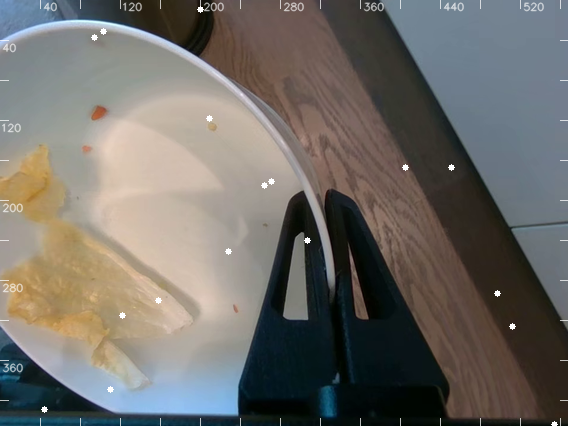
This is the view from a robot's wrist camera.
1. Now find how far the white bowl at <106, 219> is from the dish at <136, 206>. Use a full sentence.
The distance separating the dish at <136, 206> and the white bowl at <106, 219> is roughly 1.5 cm.
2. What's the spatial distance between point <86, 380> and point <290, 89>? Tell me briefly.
The distance separating point <86, 380> and point <290, 89> is roughly 61.3 cm.
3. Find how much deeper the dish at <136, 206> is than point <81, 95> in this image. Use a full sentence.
The distance from the camera to the dish at <136, 206> exceeds that to point <81, 95> by 2.6 cm.
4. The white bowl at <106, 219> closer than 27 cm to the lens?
Yes.
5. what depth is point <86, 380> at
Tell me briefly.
From the lens, point <86, 380> is about 15.6 cm away.
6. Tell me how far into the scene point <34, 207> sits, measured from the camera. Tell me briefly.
Along the camera's viewing axis, point <34, 207> is 15.4 cm out.
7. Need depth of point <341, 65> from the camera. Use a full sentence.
Relative to the camera, point <341, 65> sits at a depth of 69.9 cm.
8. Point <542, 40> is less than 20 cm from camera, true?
No.
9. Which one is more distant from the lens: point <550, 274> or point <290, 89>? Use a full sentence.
Between point <550, 274> and point <290, 89>, the more distant from the lens is point <290, 89>.
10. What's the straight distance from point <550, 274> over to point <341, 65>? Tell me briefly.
The Euclidean distance from point <550, 274> to point <341, 65> measures 48.1 cm.
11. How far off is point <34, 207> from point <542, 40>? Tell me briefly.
The distance separating point <542, 40> and point <34, 207> is roughly 45.7 cm.
